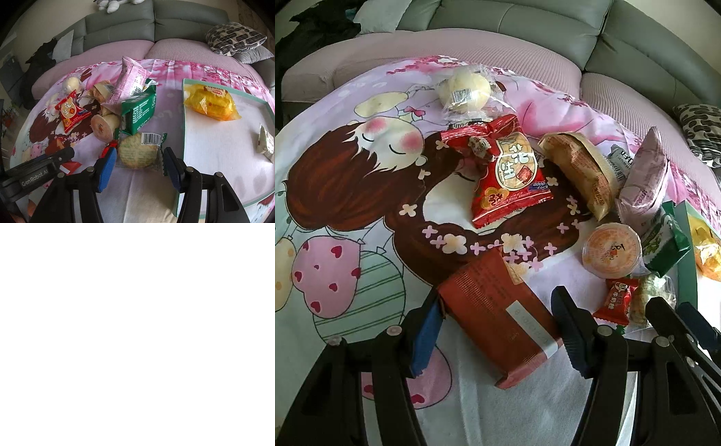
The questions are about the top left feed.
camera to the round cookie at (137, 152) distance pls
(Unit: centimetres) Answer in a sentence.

The estimated depth of the round cookie at (137, 152) from the camera is 12.6 cm.

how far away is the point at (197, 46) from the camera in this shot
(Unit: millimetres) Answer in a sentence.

The point at (197, 46) sits 399 mm from the camera.

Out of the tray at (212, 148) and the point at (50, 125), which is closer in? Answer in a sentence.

Of the tray at (212, 148) and the point at (50, 125), the shallower in depth is the tray at (212, 148).

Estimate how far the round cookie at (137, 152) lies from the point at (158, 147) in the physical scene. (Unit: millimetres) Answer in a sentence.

Going straight from the point at (158, 147) to the round cookie at (137, 152) covers 27 mm.

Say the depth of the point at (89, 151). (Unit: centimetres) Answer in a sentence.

Looking through the camera, the point at (89, 151) is about 15.6 cm away.

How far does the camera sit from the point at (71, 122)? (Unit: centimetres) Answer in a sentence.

Looking through the camera, the point at (71, 122) is about 18.7 cm away.

